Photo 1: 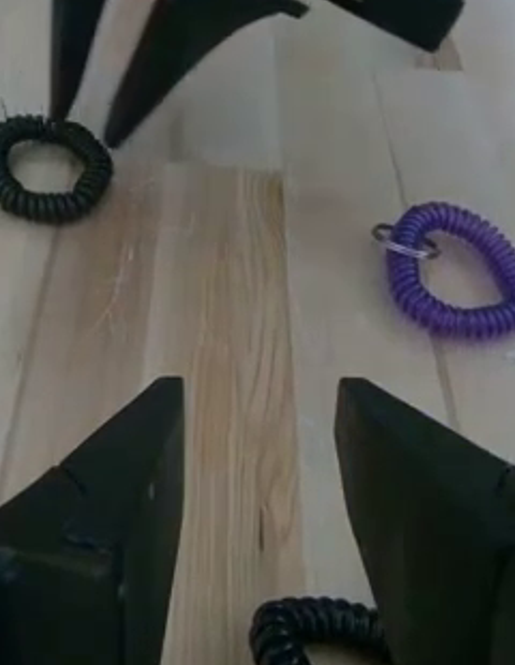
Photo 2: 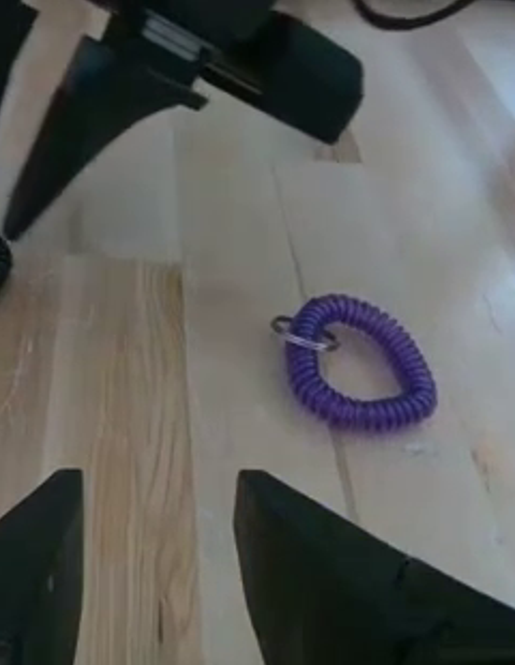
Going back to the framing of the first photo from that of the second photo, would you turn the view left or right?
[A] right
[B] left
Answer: B
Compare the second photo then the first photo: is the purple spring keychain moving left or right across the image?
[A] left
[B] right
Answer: B
